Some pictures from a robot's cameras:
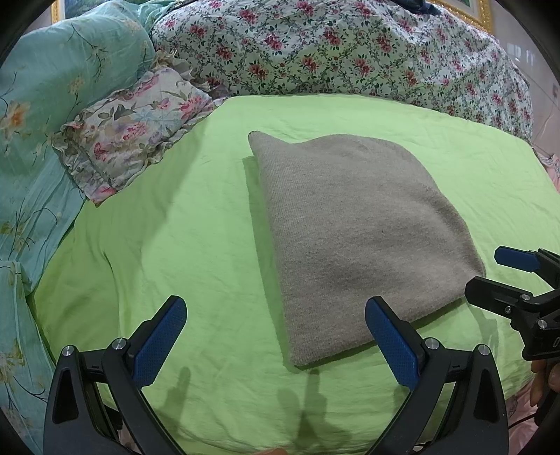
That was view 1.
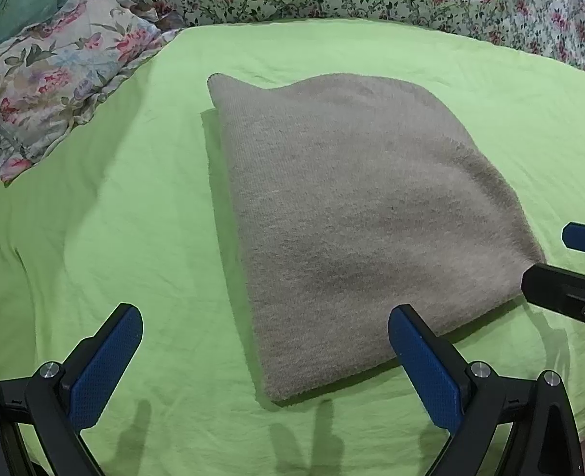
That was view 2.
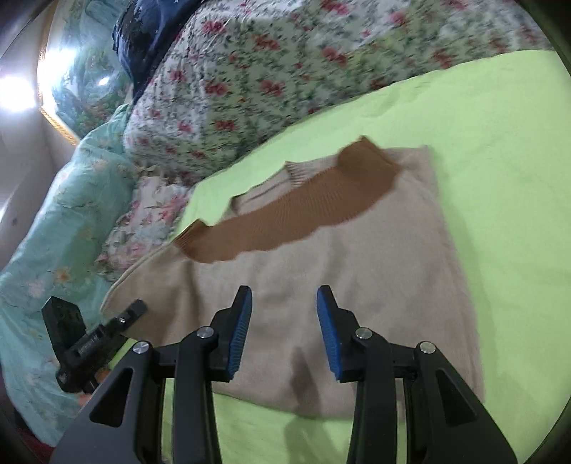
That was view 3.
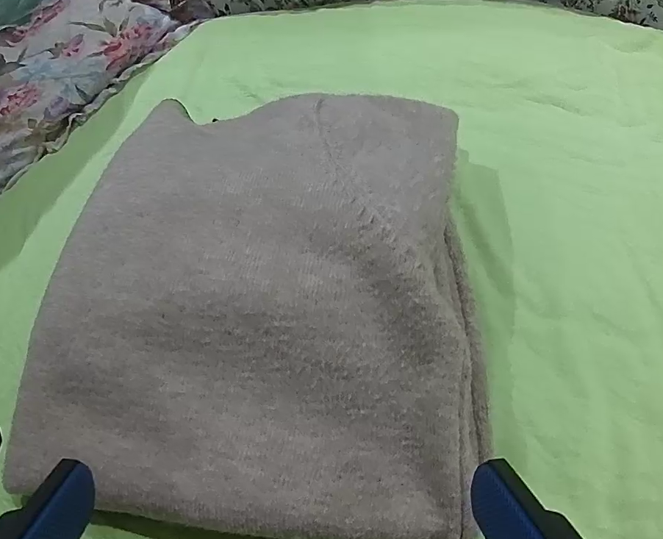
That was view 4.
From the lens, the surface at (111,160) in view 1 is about 0.343 meters away.
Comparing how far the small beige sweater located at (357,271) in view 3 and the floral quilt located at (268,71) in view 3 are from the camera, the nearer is the small beige sweater.
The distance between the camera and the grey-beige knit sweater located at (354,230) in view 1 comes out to 0.188 meters.
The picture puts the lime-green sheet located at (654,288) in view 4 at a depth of 0.216 meters.
